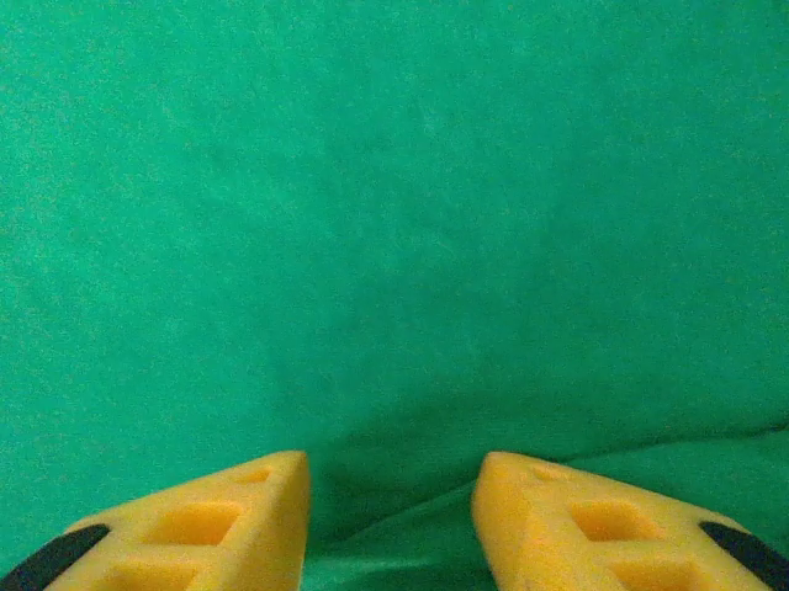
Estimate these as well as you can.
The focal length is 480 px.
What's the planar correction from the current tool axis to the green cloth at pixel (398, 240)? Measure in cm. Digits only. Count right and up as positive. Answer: (-0.1, 4.0)
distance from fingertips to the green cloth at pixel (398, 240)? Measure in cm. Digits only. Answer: 4.5
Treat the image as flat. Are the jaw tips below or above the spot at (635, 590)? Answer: above
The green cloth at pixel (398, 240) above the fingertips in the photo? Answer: yes
